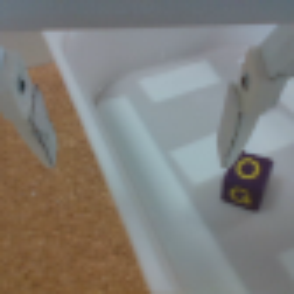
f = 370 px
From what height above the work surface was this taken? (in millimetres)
294
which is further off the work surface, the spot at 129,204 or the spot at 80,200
spot at 129,204
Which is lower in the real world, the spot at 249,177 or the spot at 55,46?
spot at 249,177
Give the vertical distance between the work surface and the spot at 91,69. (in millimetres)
33
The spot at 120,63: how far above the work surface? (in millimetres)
20
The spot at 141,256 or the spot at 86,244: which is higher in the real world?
spot at 141,256
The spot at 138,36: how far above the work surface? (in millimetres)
47
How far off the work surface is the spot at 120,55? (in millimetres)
31
